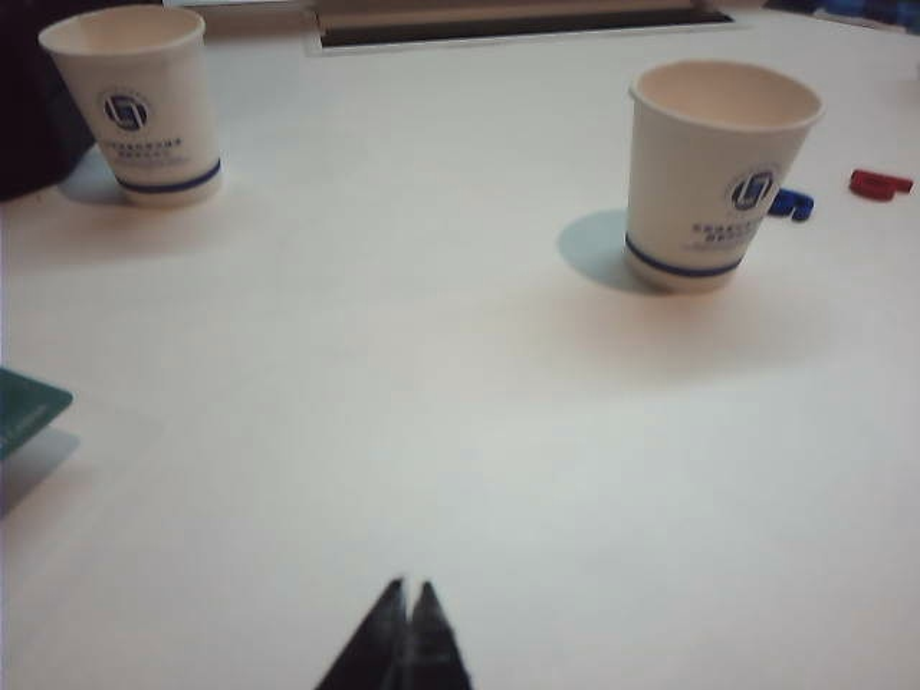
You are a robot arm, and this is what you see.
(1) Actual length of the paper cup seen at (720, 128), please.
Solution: It's 9.8 centimetres long.
